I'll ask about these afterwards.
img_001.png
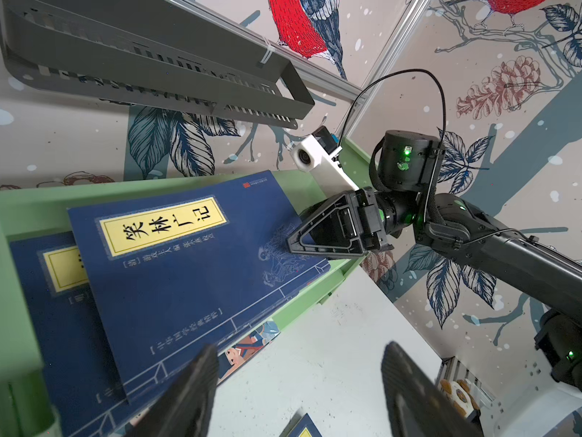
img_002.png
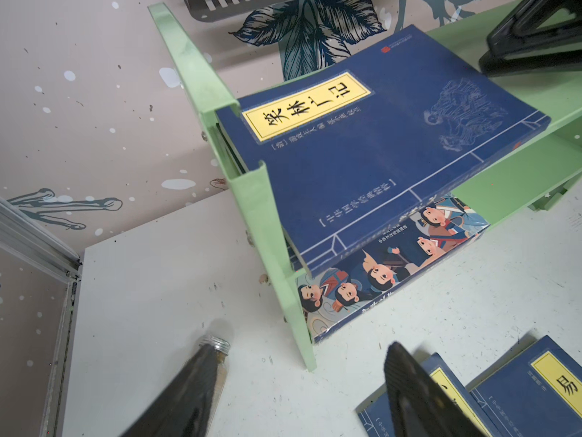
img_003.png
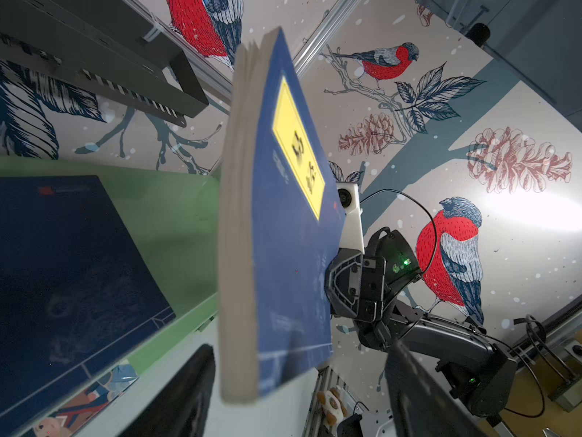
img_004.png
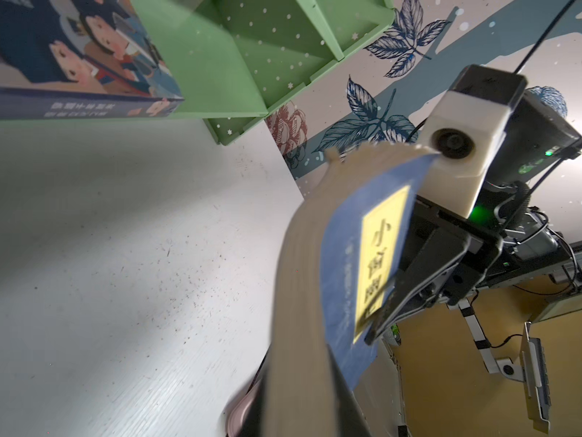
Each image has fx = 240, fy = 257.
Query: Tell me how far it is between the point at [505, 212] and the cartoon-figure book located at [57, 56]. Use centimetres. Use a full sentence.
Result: As the crow flies, the point at [505, 212] to the cartoon-figure book located at [57, 56] is 36.6 centimeters.
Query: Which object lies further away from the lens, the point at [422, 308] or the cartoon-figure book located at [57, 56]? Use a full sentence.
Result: In terms of distance to the camera, between the point at [422, 308] and the cartoon-figure book located at [57, 56] the larger belongs to the point at [422, 308].
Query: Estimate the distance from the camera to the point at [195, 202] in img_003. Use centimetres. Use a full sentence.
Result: The point at [195, 202] in img_003 lies at roughly 39.3 centimeters from the camera.
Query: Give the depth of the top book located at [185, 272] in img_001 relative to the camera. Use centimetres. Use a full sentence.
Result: The camera sees the top book located at [185, 272] in img_001 at a depth of 20.5 centimeters.
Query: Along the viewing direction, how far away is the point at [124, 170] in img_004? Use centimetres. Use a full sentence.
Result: Relative to the camera, the point at [124, 170] in img_004 sits at a depth of 31.0 centimeters.
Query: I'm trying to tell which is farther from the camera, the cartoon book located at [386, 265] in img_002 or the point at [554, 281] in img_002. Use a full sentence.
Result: Checking the cartoon book located at [386, 265] in img_002 against the point at [554, 281] in img_002, the farther from the camera turns out to be the point at [554, 281] in img_002.
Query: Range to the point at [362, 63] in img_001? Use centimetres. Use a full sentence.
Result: The photo places the point at [362, 63] in img_001 at a depth of 72.1 centimeters.
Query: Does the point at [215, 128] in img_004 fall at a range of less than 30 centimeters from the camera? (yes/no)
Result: no
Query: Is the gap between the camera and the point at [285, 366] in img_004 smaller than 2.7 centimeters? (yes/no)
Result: no
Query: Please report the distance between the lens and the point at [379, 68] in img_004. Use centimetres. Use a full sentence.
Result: The camera sees the point at [379, 68] in img_004 at a depth of 64.0 centimeters.
